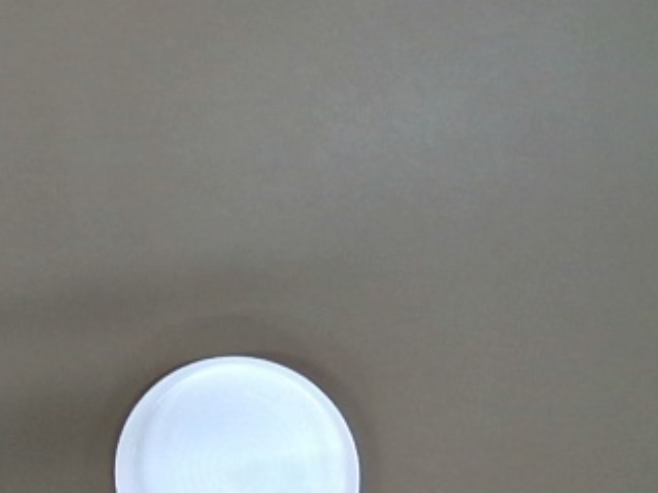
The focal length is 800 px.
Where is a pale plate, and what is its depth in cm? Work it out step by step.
Location: (215, 446)
Edge pixels: (114, 476), (359, 476)
Span in the image = 359 - 114 = 245 px
True span ≈ 18.6 cm
Distance from the camera = focal length · true span / span in the image = 800 · 18.6 / 245 = 60.7 cm
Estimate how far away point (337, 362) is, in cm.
60.5
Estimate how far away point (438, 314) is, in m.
0.596
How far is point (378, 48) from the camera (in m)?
0.582
